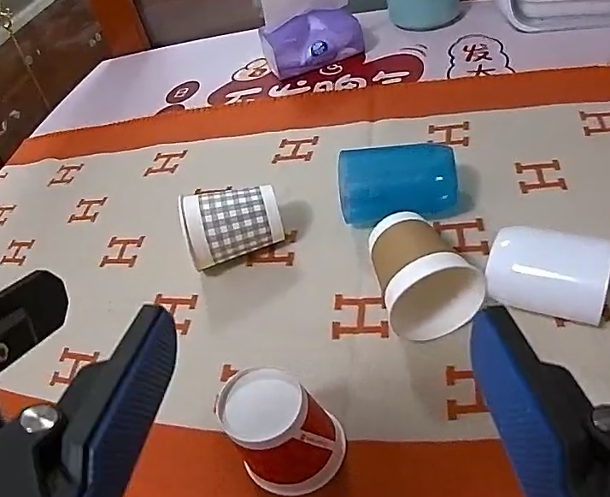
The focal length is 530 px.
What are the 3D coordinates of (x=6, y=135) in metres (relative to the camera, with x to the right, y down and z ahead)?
(-0.911, -0.312, 1.373)

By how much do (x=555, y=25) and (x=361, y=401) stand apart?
1.940 ft

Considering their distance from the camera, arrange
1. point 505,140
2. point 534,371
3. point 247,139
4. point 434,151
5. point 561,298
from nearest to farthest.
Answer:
point 534,371
point 561,298
point 434,151
point 505,140
point 247,139

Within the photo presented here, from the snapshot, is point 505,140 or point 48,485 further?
point 505,140

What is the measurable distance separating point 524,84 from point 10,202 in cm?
71.7

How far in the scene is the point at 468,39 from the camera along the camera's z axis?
673 millimetres

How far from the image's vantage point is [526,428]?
8.9cm

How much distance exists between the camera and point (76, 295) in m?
0.508

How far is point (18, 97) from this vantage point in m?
1.253

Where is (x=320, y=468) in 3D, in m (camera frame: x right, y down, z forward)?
(0.009, 0.142, 0.315)

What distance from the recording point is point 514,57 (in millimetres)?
614

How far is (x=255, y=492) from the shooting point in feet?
1.089

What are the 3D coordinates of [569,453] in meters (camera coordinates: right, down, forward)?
(0.043, 0.036, 0.074)

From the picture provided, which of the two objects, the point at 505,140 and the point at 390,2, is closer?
the point at 505,140

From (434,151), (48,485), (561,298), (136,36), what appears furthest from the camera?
(136,36)

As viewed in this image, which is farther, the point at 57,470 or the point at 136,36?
the point at 136,36

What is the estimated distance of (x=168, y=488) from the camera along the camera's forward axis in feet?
1.136

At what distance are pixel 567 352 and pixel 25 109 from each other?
142.9cm

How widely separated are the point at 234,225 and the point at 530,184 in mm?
277

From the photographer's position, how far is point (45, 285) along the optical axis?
0.142 metres

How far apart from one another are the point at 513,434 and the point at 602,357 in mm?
289

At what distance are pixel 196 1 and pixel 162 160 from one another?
434 millimetres

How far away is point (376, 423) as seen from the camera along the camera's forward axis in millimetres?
348
